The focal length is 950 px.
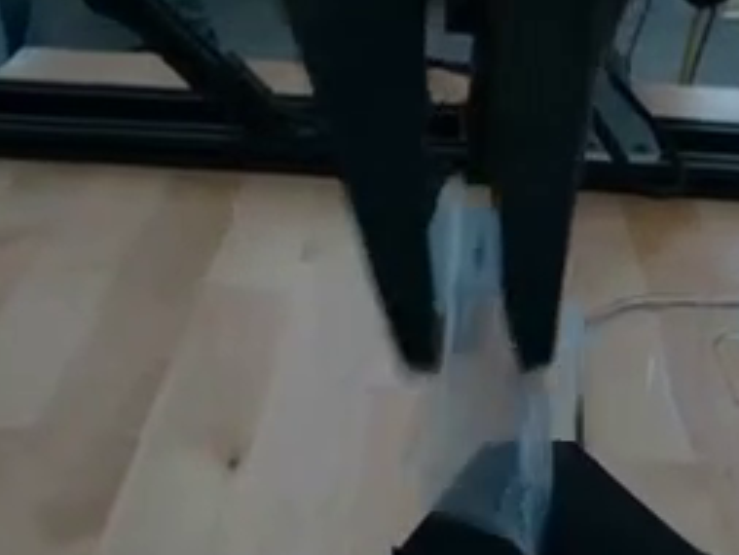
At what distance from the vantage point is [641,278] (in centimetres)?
46.8

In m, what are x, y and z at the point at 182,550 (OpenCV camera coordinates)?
(-0.062, 0.091, 0.318)

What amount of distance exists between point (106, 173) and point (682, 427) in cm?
34.6

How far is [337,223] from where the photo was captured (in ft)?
1.671

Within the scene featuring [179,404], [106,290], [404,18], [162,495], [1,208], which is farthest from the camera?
[1,208]

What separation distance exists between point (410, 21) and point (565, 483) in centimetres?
5.1

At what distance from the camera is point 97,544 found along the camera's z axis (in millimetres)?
320

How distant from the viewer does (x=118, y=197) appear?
527 millimetres

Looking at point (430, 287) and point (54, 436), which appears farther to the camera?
point (54, 436)

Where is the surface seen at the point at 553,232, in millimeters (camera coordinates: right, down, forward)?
(19, -5, 100)

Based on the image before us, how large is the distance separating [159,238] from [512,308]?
0.408 m

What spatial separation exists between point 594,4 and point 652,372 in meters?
0.329

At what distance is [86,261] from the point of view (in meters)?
0.471

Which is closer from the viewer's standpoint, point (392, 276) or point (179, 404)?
point (392, 276)

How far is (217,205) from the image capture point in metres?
0.523

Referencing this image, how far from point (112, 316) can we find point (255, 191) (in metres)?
0.134

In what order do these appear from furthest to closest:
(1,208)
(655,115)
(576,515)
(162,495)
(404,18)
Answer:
(655,115), (1,208), (162,495), (404,18), (576,515)

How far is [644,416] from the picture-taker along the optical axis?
38.0 centimetres

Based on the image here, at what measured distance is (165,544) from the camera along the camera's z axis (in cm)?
32.0

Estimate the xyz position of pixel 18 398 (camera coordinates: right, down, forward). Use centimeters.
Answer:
(-13.8, 4.8, 38.4)

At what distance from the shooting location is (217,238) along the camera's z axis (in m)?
0.492

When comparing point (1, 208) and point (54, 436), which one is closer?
point (54, 436)

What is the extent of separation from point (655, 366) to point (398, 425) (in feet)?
0.393
